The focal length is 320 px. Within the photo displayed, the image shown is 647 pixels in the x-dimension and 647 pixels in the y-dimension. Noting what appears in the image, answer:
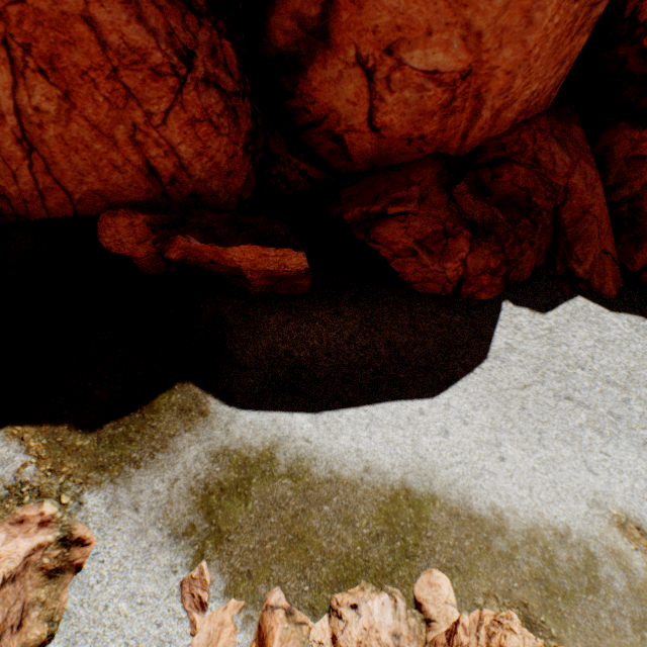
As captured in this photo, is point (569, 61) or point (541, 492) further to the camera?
point (569, 61)

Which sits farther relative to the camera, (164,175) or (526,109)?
(526,109)

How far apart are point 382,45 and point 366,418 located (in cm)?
1273

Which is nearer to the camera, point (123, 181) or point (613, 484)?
point (613, 484)

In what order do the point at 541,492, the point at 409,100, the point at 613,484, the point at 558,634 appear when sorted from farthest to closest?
the point at 409,100 > the point at 613,484 > the point at 541,492 > the point at 558,634

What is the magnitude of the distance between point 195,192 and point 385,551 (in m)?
12.1

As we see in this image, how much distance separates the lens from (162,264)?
30.0ft

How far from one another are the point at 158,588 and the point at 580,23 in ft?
68.3

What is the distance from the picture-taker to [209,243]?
27.5 ft

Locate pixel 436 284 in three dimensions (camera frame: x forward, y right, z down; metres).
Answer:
(11.29, 3.93, -1.36)

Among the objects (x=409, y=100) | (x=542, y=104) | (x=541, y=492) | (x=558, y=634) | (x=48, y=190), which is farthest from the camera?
(x=542, y=104)

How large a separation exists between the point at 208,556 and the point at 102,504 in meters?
2.52

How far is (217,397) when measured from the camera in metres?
8.34

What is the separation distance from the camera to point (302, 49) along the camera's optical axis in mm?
12086

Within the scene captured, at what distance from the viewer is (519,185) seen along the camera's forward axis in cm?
1216

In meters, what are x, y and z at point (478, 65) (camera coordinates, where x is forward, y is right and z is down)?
(11.44, 5.49, -9.13)

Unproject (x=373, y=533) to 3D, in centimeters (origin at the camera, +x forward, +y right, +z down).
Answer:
(699, 108, 453)

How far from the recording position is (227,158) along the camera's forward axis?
11328 millimetres

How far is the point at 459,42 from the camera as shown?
36.7 feet

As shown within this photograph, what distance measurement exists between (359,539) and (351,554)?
1.06 feet

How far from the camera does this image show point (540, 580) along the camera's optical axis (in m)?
6.70

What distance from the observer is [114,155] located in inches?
414

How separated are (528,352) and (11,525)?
13.7 m
